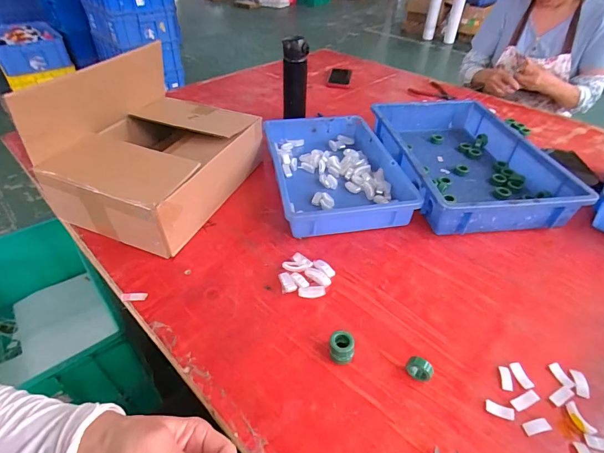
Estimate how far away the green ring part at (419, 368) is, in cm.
42.4
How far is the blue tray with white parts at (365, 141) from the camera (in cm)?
73.8
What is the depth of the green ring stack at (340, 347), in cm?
44.5
